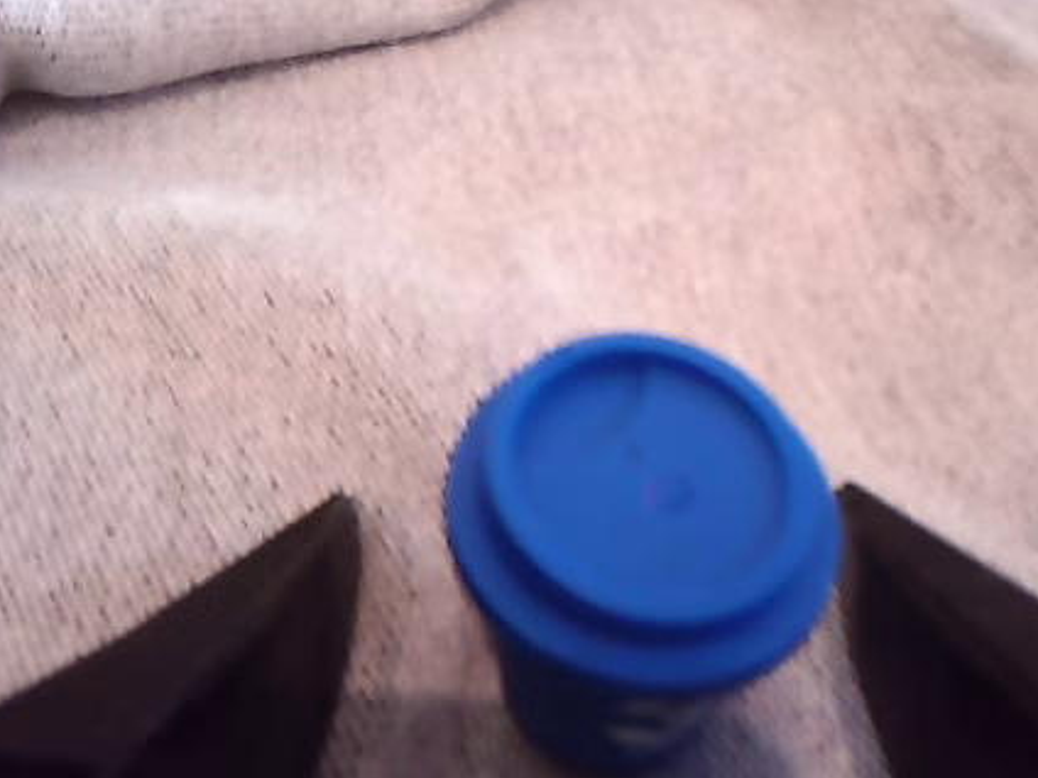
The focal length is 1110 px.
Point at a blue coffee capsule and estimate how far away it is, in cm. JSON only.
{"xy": [637, 517], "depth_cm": 9.2}
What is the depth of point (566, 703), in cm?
9.7
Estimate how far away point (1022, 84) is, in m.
0.21
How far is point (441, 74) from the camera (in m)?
0.21
